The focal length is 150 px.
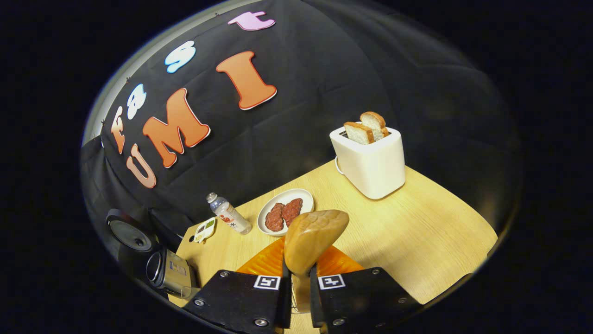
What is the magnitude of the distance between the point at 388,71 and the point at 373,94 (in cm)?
16.5

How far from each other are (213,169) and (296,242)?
0.664 metres

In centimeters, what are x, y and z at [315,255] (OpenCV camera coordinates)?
(1.1, 6.2, 8.0)

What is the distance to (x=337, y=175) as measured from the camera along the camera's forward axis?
514 millimetres

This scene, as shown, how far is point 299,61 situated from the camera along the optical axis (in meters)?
0.456

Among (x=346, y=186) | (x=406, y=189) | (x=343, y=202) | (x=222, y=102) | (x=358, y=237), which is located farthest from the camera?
(x=222, y=102)

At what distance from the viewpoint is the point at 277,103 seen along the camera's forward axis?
532mm

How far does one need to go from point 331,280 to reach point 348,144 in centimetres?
29.1

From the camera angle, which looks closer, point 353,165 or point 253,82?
point 353,165

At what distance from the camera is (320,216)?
0.300 ft

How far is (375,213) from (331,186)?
0.198 metres

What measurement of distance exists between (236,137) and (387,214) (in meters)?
0.603

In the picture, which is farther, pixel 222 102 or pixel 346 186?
pixel 222 102

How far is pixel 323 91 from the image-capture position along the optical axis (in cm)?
52.7

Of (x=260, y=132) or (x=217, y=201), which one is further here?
(x=260, y=132)

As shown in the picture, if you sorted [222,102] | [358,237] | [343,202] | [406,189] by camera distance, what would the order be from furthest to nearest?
[222,102], [343,202], [406,189], [358,237]

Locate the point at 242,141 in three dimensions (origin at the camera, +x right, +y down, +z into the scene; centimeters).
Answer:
(-22.9, -13.3, 58.1)

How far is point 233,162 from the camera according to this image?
61.6cm

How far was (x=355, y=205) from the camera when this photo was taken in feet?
1.148

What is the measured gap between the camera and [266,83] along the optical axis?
48.7cm

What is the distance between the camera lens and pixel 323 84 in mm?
513

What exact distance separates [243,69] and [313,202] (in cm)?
62.0

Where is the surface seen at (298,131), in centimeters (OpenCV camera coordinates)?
(0.3, -18.1, 59.4)
